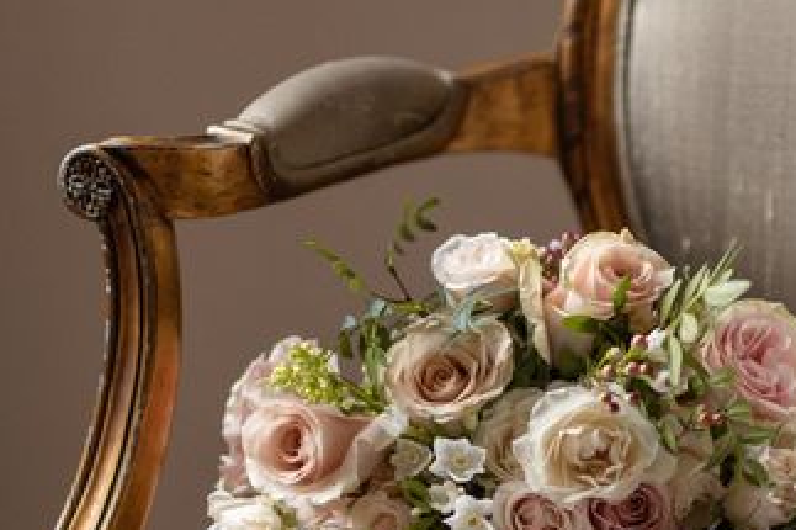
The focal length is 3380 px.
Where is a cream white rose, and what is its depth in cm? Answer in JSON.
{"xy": [590, 444], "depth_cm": 144.2}
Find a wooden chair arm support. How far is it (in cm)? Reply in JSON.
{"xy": [338, 134], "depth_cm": 159.7}
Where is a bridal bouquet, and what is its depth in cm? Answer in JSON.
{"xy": [523, 484], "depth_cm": 146.4}
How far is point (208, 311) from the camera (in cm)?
201.7
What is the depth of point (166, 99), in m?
1.961
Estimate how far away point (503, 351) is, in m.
1.470
